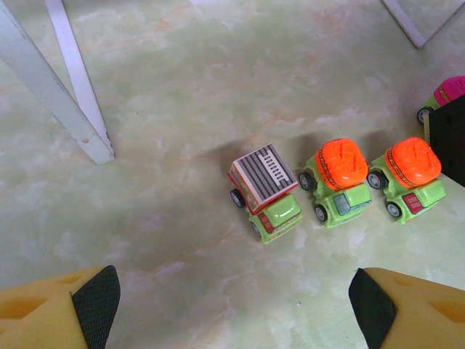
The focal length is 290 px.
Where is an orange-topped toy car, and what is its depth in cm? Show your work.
Location: (407, 171)
Endpoints: (388, 149), (429, 208)
Size in pixels = √((429 − 388)² + (208 − 149)²) = 72 px
Actual size ≈ 4.3 cm
Distance = focal length × actual size ÷ size in pixels = 290 × 4.3 ÷ 72 = 17.3 cm
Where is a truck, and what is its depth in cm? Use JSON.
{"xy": [264, 182], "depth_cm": 15.5}
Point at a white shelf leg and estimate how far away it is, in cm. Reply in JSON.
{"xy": [19, 54], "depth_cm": 9.7}
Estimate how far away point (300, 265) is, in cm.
17.8
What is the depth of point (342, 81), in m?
0.231
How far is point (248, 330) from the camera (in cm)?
16.3
